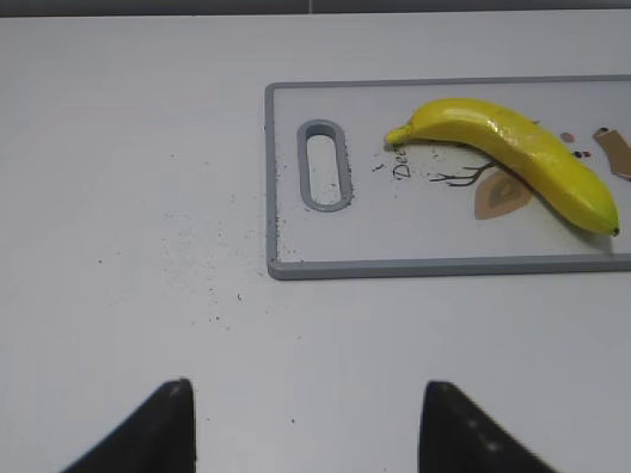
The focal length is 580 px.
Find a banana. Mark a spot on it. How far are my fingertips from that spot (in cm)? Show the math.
Where the fingertips would meet: pixel (307, 428), depth: about 12.0 cm
Banana: pixel (486, 126), depth: about 46.2 cm
Ahead = object depth - fingertip depth = 46.2 - 12.0 = 34.2 cm
Right of the fingertips: about 14.7 cm
Down from the fingertips: about -14.6 cm
Straight-line distance = sqrt(ahead^2 + right^2 + down^2) = sqrt(34.2^2 + 14.7^2 + (-14.6)^2) = 40.0 cm
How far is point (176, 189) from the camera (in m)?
0.477
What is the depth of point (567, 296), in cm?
39.8
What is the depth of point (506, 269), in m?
0.412
